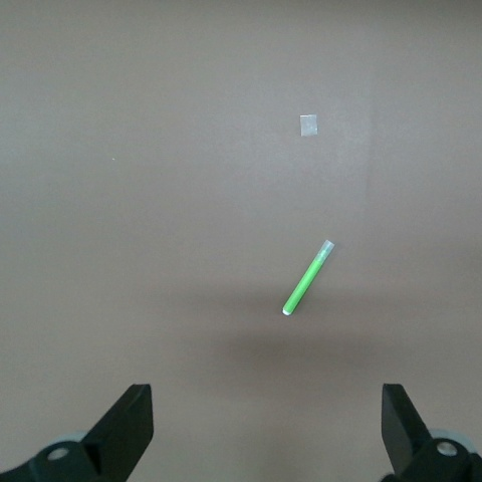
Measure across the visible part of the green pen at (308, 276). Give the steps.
True size ≈ 12.9 cm
Endpoints: (285, 313), (330, 242)
Size in the image = sqrt((330 - 285)^2 + (313 - 242)^2) = 84 px
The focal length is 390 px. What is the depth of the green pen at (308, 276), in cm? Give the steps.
Distance from the camera = focal length * true size / size in the image = 390 * 12.9 / 84 = 59.9 cm
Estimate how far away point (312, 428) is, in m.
0.629
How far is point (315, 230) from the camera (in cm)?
59.4
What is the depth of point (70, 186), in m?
0.601
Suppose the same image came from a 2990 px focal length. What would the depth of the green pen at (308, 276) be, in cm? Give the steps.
Distance from the camera = focal length * true size / size in the image = 2990 * 12.9 / 84 = 459.2 cm
